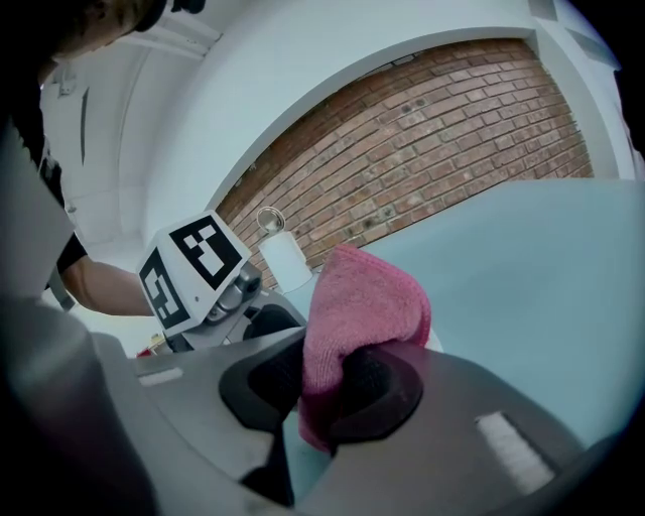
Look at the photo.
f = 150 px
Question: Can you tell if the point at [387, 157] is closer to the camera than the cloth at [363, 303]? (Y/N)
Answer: N

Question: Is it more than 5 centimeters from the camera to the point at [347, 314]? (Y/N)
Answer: Y

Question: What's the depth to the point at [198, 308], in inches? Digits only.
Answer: 3.2

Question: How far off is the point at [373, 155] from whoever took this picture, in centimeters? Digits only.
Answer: 53.3

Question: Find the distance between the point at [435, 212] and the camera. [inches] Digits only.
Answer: 20.1

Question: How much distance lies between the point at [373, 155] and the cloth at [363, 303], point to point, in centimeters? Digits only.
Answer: 64.1

